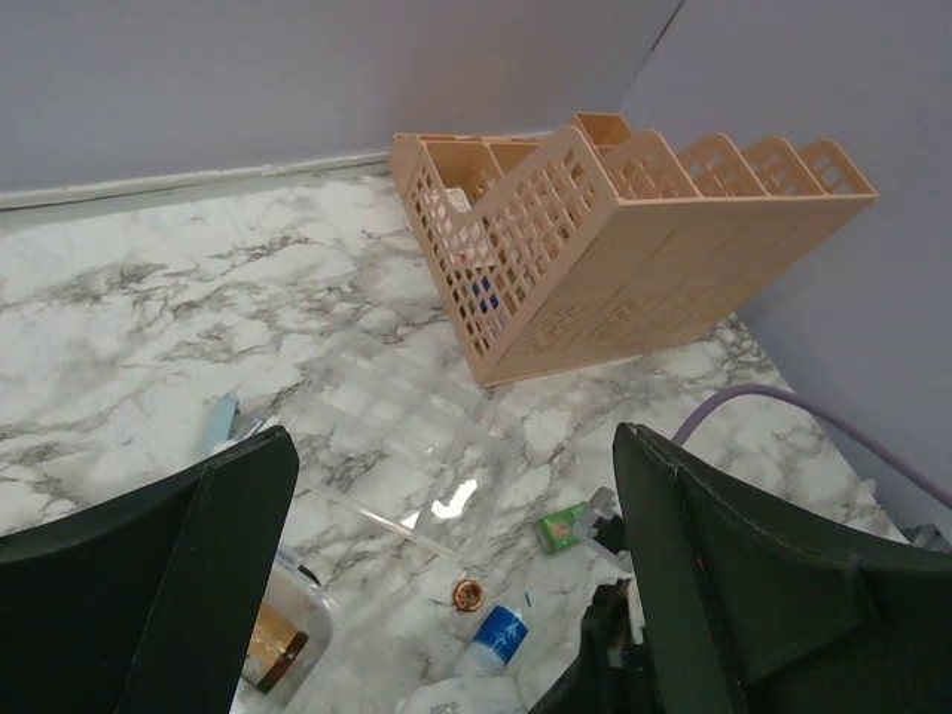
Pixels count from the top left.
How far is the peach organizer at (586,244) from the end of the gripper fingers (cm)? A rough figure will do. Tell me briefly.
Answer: About 30 cm from the peach organizer.
